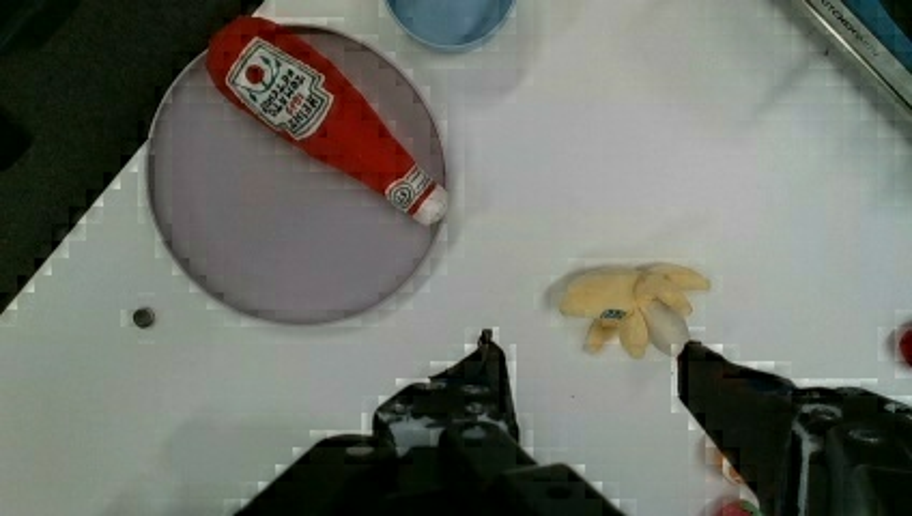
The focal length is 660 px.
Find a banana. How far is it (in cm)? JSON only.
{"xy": [629, 302], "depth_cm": 59.0}
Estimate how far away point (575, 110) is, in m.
0.60
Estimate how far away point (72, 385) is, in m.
0.58
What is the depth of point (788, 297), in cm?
61.5
